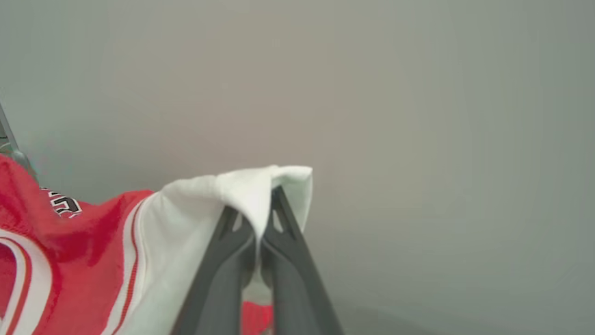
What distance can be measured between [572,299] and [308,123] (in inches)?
14.51

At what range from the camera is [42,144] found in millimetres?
596

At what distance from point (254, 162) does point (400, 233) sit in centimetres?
20.9

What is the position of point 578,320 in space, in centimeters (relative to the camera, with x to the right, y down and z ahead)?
(33.5, 18.3, 44.8)

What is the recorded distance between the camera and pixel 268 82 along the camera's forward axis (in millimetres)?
388

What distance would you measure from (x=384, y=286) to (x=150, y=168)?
0.41 metres

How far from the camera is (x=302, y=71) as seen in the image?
369 mm

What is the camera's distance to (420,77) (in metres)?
0.34

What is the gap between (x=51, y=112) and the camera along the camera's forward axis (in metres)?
0.54

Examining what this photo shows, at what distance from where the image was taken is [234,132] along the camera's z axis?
44.1 centimetres

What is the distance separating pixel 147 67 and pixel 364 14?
0.923 feet

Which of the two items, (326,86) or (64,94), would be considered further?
(64,94)

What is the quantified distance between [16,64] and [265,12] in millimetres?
470

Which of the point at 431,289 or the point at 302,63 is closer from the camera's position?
the point at 302,63

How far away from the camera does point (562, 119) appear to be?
330mm

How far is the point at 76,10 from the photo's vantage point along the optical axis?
0.41 meters

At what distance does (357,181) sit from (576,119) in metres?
0.21

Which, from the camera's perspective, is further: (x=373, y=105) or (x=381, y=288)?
(x=381, y=288)

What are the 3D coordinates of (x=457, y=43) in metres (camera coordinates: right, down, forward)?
(0.140, -0.110, 0.317)

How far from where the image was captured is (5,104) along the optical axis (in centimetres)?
56.4

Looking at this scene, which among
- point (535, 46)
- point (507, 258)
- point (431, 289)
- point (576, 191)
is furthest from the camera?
point (431, 289)

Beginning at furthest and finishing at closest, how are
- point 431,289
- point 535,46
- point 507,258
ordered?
1. point 431,289
2. point 507,258
3. point 535,46

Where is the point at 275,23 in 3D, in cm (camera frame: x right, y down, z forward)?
(-2.3, -15.0, 34.8)
